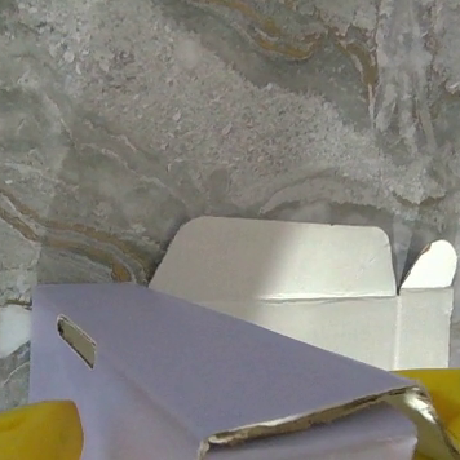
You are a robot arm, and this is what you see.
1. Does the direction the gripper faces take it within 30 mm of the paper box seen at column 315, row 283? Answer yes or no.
No.
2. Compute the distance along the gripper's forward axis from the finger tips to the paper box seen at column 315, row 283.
About 146 mm.
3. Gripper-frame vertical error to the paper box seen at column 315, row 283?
Down 55 mm.
